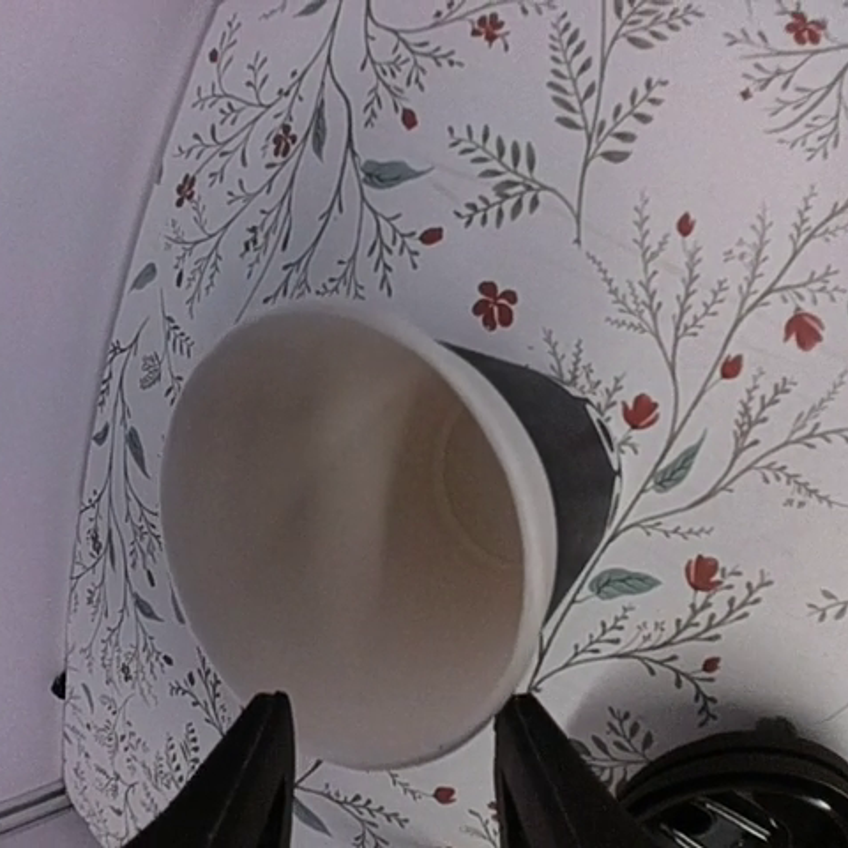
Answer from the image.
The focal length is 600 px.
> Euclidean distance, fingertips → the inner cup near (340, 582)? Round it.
5 centimeters
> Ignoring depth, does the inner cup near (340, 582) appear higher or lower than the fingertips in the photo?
higher
